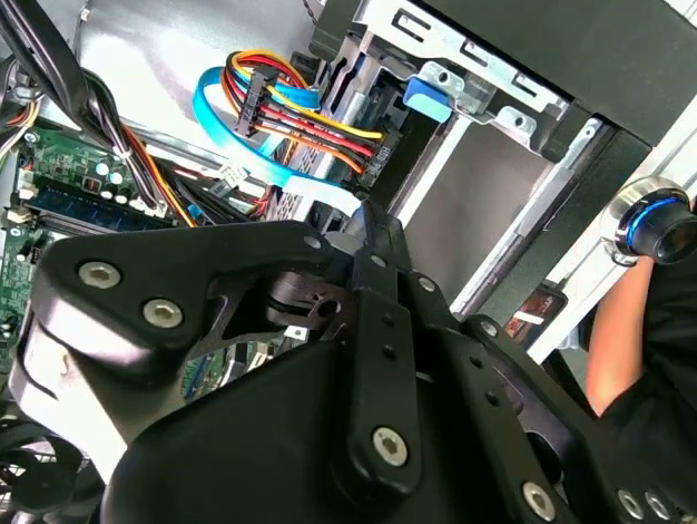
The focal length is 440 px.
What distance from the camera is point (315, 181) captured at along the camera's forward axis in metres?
0.17

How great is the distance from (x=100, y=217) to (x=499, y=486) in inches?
11.54

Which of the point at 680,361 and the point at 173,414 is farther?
the point at 680,361

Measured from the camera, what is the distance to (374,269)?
0.382ft

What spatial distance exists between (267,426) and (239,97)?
0.421ft

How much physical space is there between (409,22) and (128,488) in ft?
0.44

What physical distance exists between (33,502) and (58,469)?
0.02 m

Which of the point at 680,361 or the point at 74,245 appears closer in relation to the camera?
the point at 74,245

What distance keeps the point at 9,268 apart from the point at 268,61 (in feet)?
0.88

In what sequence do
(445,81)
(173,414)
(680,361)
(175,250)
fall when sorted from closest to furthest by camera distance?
(173,414) → (175,250) → (445,81) → (680,361)

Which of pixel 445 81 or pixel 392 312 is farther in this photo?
pixel 445 81

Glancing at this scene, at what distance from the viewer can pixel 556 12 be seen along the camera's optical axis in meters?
0.13

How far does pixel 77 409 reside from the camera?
70mm

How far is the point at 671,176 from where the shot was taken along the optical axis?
0.38m

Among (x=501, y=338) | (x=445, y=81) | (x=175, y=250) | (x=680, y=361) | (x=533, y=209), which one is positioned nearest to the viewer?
(x=175, y=250)

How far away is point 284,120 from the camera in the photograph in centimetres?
15.7

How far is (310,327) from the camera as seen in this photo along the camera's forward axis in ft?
0.37

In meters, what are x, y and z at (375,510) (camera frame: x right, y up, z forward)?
(0.004, -0.035, 0.062)

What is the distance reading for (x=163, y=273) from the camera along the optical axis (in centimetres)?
7.9

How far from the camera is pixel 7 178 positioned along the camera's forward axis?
0.933 feet

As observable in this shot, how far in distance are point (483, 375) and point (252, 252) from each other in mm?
56

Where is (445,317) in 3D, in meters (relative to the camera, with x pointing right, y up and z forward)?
(0.025, -0.014, 0.115)

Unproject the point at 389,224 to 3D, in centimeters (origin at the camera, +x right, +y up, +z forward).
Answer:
(1.4, 1.2, 14.7)
